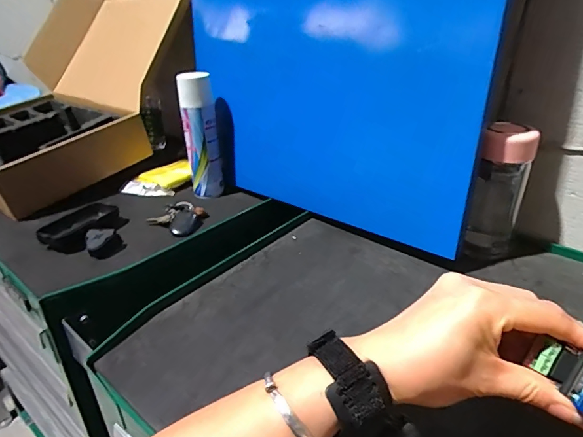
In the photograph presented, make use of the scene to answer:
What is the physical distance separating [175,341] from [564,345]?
1.028 feet

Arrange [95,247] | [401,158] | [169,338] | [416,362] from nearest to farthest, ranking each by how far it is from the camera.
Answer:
1. [416,362]
2. [169,338]
3. [95,247]
4. [401,158]

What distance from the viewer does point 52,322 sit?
45.6cm

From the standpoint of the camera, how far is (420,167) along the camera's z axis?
101.3 centimetres

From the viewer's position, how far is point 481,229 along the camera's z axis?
507mm

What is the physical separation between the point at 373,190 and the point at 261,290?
0.587m

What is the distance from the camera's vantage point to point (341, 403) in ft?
0.759

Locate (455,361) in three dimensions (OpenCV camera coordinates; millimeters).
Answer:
(94, 82, 234)

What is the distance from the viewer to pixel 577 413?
233 millimetres

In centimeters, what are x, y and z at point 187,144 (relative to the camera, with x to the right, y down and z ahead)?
(-16.4, -11.7, 64.0)

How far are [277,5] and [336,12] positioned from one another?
5.48 inches

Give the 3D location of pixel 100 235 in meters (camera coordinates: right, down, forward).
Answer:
(-0.251, 0.022, 0.536)

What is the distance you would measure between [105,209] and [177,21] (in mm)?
390

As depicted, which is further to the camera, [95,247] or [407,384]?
[95,247]

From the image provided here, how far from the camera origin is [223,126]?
2.127 ft

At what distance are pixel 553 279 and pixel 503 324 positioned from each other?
300mm

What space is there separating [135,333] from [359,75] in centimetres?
75.0

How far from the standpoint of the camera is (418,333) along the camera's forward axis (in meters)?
0.244

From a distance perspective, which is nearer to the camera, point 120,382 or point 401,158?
point 120,382

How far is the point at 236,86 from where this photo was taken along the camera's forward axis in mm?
710

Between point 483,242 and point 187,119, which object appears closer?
point 483,242

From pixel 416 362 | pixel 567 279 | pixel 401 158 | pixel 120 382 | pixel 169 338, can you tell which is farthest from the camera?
pixel 401 158

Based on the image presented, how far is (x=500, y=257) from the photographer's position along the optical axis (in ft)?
1.683
